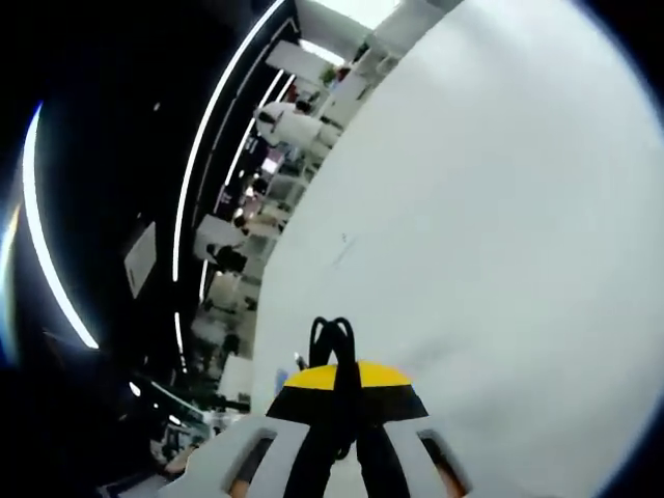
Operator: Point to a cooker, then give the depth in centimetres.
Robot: I'd need a view that shows the cooker, and this one doesn't.
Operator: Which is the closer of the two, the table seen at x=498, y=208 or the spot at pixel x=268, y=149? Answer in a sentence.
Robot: The table seen at x=498, y=208 is closer to the camera.
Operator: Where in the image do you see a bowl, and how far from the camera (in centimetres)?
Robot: I can't see the bowl here.
